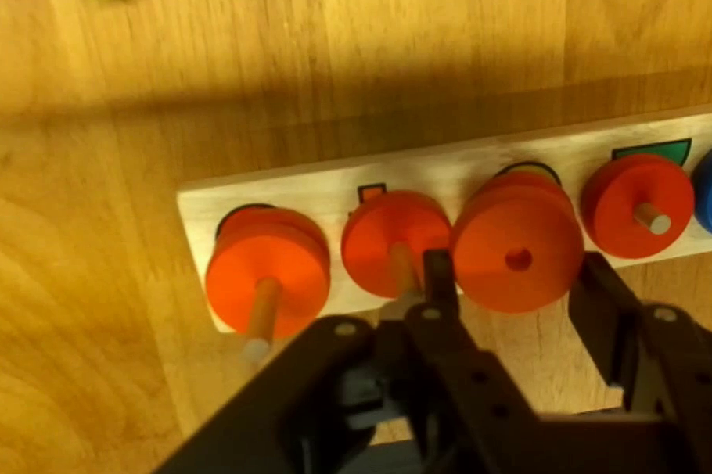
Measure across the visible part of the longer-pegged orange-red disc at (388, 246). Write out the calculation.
Actual size ≈ 3.6 cm
Endpoints: (363, 289), (421, 193)
Apparent size = √((421 − 363)² + (289 − 193)²) = 112 px
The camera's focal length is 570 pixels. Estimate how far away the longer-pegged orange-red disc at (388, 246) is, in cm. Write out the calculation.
Distance from the camera = focal length × actual size ÷ apparent size = 570 × 3.6 ÷ 112 = 18.3 cm
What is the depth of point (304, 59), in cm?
17.7
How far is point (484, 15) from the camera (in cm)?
17.8
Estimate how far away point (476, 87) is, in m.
0.187
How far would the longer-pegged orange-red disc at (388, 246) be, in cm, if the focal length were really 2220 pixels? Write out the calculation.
Distance from the camera = focal length × actual size ÷ apparent size = 2220 × 3.6 ÷ 112 = 71.4 cm
